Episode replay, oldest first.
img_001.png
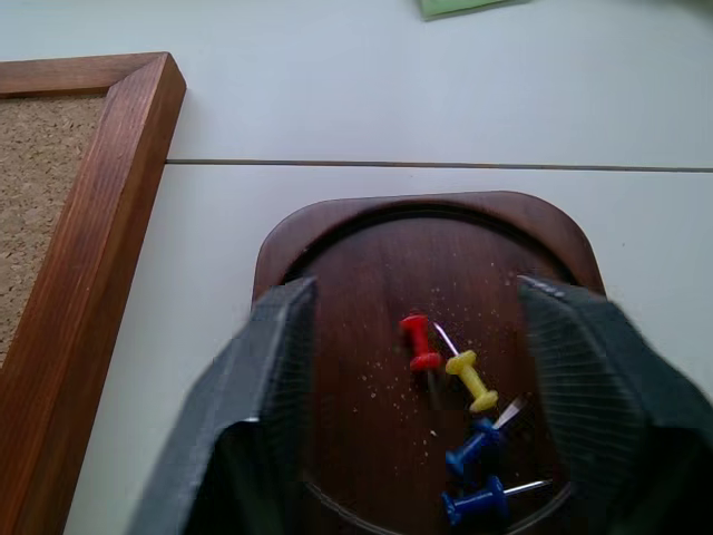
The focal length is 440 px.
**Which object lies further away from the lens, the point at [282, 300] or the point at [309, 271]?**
I'd go with the point at [309, 271].

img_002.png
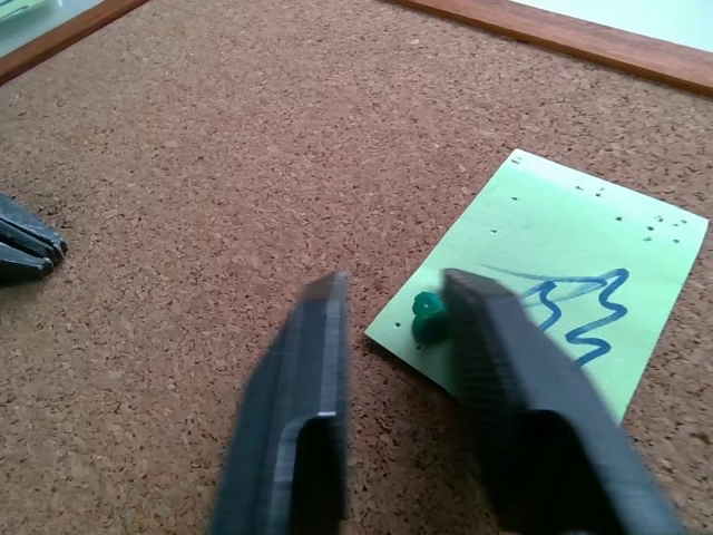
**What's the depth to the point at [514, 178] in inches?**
About 4.9 in.

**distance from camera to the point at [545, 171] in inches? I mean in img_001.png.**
The point at [545, 171] sits about 6.5 in away.

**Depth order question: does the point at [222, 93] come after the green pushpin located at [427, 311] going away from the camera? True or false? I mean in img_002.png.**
True

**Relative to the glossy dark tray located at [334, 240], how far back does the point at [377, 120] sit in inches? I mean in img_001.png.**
1.4 in, approximately.

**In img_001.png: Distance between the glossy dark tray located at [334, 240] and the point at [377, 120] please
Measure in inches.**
My estimate is 2.5 in.

